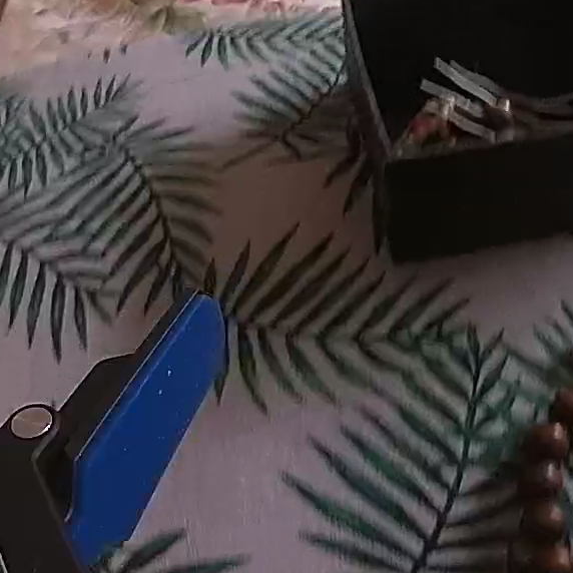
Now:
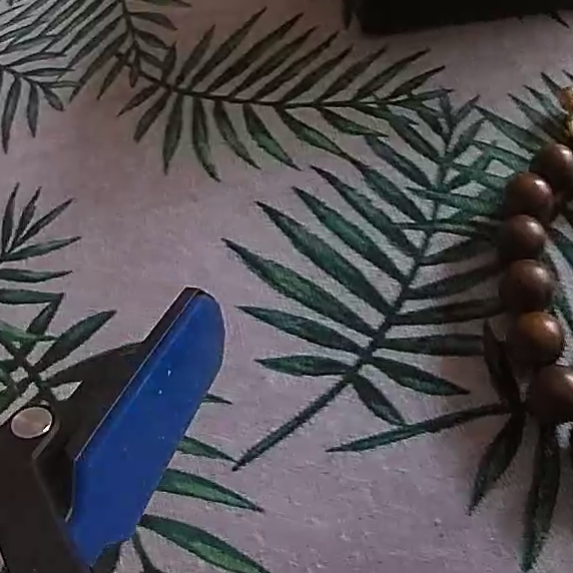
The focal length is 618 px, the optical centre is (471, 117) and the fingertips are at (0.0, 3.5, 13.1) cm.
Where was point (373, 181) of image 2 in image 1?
[410, 419]
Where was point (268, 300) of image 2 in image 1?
[324, 528]
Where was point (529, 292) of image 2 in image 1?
[546, 529]
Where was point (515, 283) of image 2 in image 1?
[534, 523]
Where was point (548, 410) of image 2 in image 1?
out of view
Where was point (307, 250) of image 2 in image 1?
[354, 485]
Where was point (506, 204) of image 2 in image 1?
[528, 446]
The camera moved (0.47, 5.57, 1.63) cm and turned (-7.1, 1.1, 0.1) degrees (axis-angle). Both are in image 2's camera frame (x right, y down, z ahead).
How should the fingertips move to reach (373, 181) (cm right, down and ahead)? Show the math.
In image 1: (410, 419)
Lens distortion: too large to triangulate
Depth: about 17.3 cm
Right of the camera = (x - centre x) * depth / focal length = (373 - 471) * 17.3 / 618 = -2.7 cm
Down from the camera = (y - centre y) * depth / focal length = (181 - 117) * 17.3 / 618 = 1.8 cm
Offset = (right, down, depth) - fingertips = (-2.7, 1.8, 17.3) - (0.0, 3.5, 13.1) = (-2.7, -1.7, 4.2) cm
Between the fingers? no
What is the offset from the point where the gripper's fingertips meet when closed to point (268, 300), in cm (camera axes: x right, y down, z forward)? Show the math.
In image 1: (324, 528)
Lens distortion: too large to triangulate
Depth: about 14.4 cm
Right of the camera: about -5.1 cm
Down from the camera: about 4.6 cm
Offset = (right, down, depth) - fingertips = (-5.1, 4.6, 14.4) - (0.0, 3.5, 13.1) = (-5.1, 1.1, 1.3) cm
Between the fingers? no
